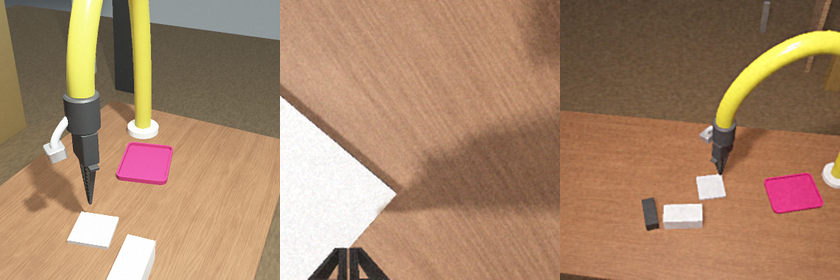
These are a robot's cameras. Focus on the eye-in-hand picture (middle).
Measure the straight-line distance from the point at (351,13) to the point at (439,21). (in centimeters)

3.7 cm

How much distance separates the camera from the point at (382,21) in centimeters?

16.8 cm

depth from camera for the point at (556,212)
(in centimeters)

19.2 cm

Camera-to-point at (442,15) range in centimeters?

17.2 cm

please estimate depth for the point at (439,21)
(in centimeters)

17.2 cm

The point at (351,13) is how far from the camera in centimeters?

16.5 cm

